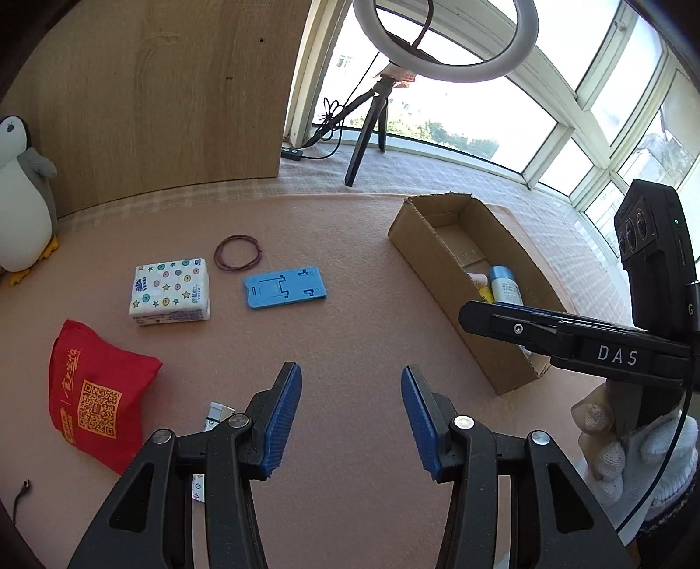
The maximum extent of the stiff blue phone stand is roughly 8 centimetres.
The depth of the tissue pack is 19 centimetres.
